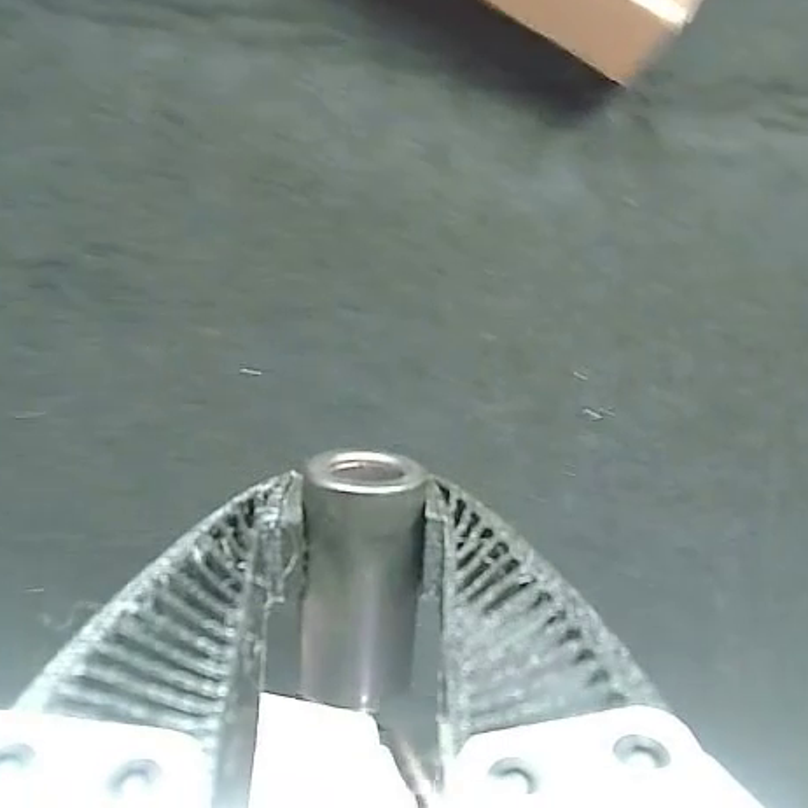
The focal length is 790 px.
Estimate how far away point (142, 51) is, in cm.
25.5
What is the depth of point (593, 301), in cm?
26.7
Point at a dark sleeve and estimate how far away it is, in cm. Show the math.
Location: (361, 574)
Edges: (348, 707), (369, 452)
Apparent size = sqrt((369 - 348)**2 + (707 - 452)**2) = 256 px
Actual size ~ 4.1 cm
Depth = focal length * actual size / apparent size = 790 * 4.1 / 256 = 12.7 cm
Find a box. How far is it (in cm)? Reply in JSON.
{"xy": [572, 6], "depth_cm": 24.5}
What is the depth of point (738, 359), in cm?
27.1
